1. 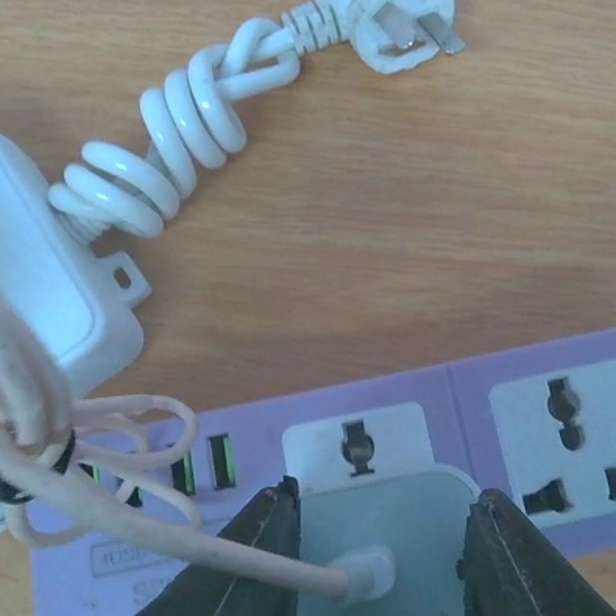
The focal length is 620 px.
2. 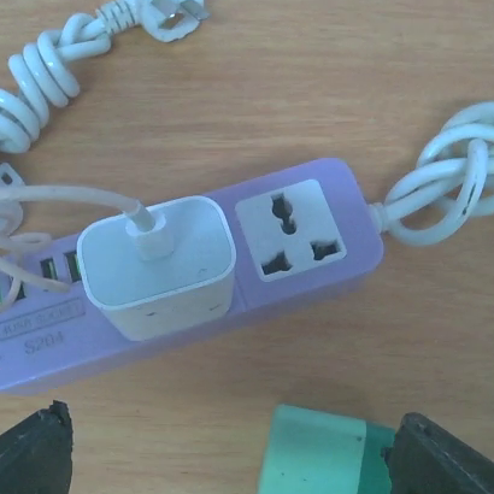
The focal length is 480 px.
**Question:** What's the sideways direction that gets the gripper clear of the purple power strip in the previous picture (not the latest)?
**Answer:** right

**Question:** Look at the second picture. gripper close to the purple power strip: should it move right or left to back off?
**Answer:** right

